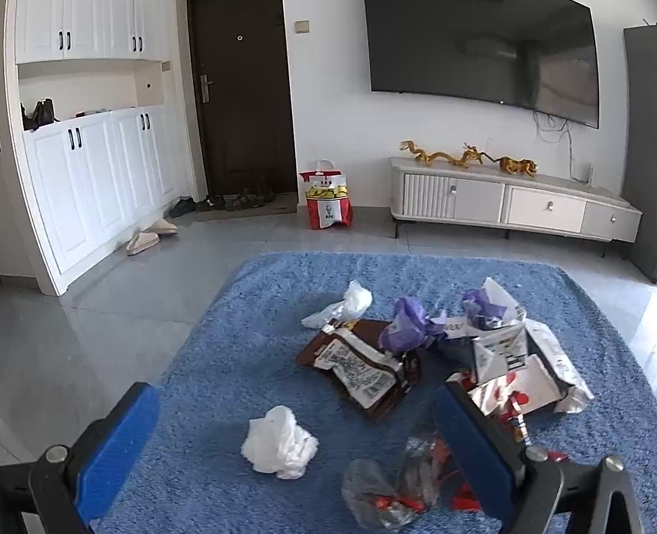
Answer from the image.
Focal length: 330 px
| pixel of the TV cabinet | <514, 206> |
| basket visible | no |
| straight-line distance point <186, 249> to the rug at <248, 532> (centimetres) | 185.8 |
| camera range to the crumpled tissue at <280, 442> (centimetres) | 21.4 |
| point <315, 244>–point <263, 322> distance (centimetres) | 138.0 |
